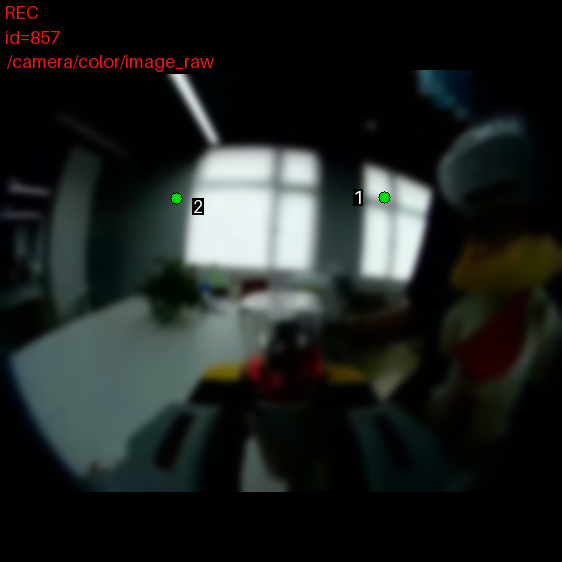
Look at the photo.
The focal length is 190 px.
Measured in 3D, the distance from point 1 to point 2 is 10 ft.
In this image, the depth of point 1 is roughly 8 ft.
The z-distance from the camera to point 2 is 7 ft.
